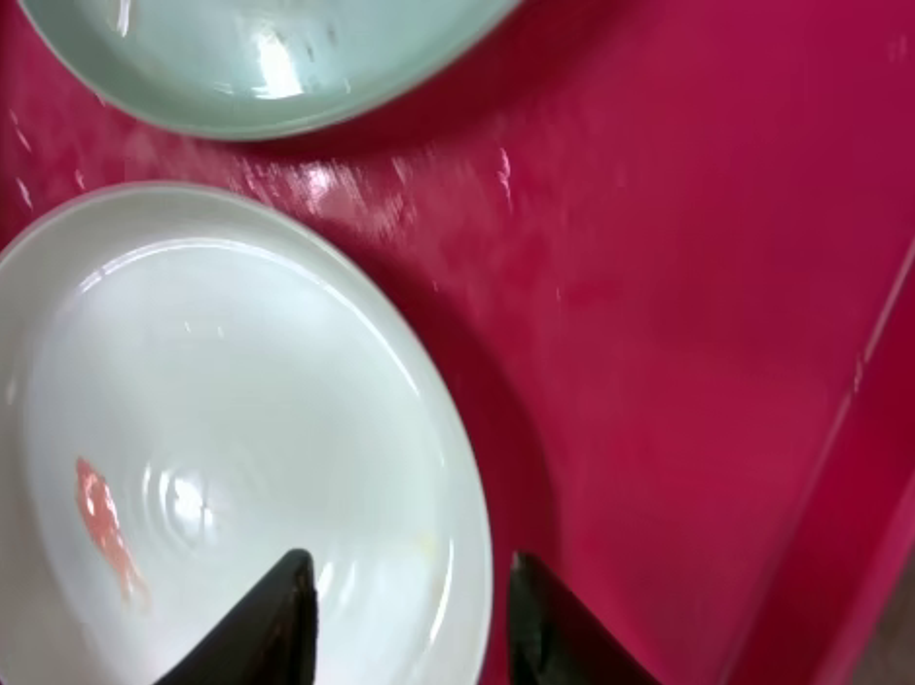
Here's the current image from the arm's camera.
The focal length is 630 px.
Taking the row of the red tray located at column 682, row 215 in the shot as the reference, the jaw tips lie below it.
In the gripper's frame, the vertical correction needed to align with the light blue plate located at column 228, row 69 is 2.7 in up.
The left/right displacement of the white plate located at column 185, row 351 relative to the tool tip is 2.6 in to the left.
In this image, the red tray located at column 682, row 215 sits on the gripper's right.
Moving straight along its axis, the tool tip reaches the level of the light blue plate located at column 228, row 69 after 4.7 in.
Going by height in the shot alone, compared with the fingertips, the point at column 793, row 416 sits higher.
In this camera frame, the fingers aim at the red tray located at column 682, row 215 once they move up.
